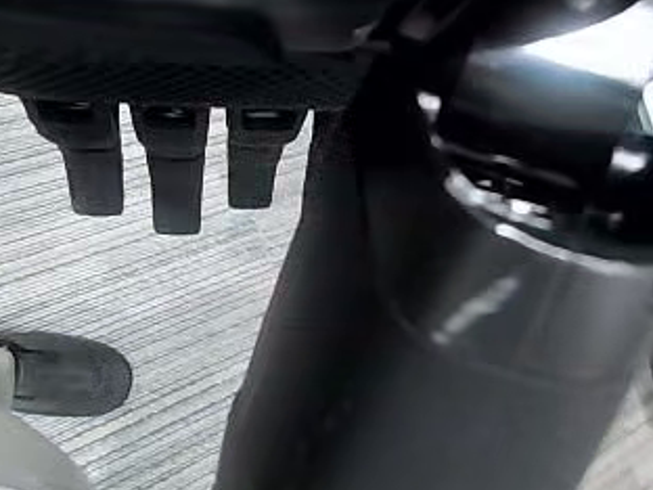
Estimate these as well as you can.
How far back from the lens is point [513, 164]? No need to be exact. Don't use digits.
seven centimetres

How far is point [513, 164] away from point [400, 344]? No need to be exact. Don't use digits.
two centimetres

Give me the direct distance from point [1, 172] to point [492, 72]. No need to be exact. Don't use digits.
fifty-five centimetres

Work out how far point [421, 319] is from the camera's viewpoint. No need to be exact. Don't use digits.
six centimetres

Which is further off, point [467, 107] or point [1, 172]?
point [1, 172]

